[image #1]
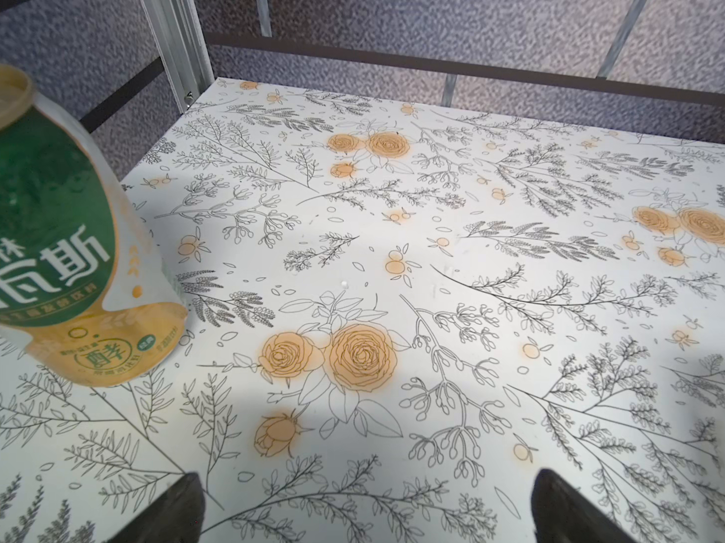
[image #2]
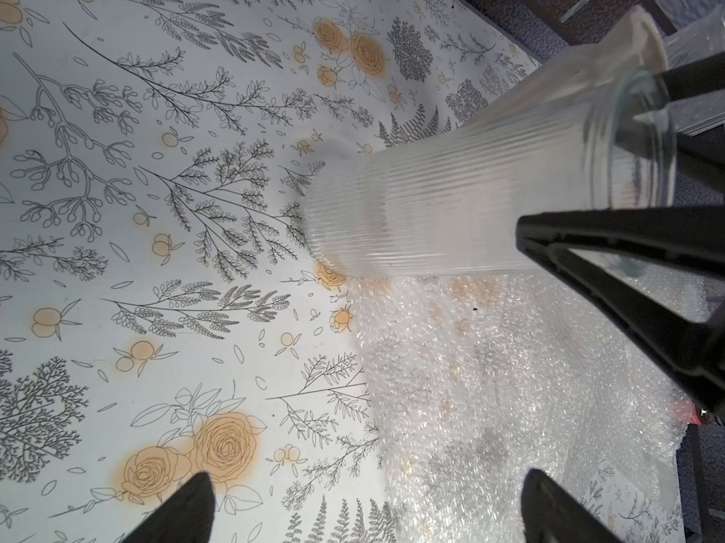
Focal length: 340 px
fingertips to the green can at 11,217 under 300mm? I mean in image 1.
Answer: yes
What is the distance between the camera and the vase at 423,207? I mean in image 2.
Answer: 187mm
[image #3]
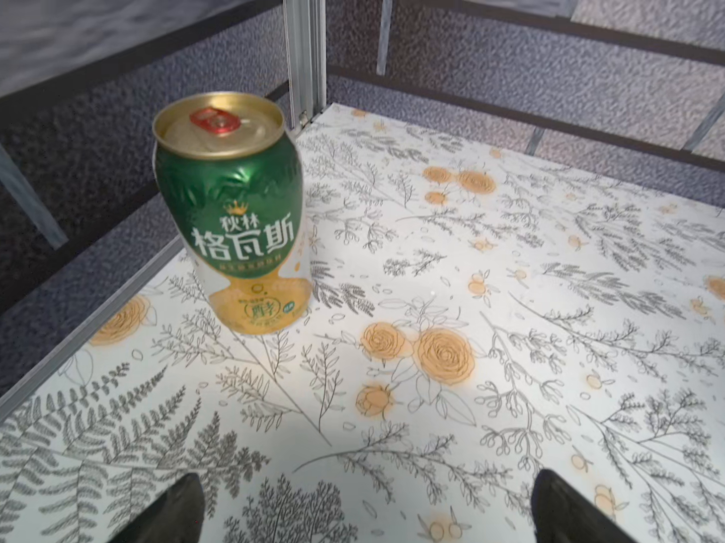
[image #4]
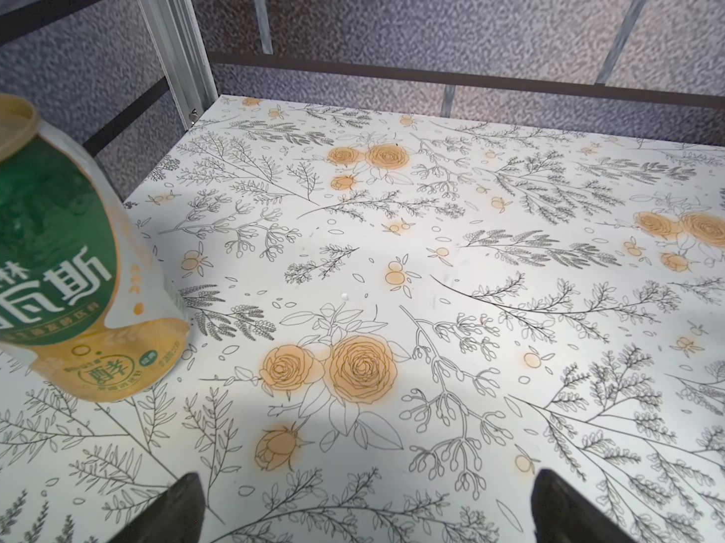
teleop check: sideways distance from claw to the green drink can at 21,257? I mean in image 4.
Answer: 104mm left
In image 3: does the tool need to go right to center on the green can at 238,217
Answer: no
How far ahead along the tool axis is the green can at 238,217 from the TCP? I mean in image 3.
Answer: 77mm
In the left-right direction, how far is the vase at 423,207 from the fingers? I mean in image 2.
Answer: 34mm right
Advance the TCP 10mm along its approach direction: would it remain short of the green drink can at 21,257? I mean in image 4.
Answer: yes
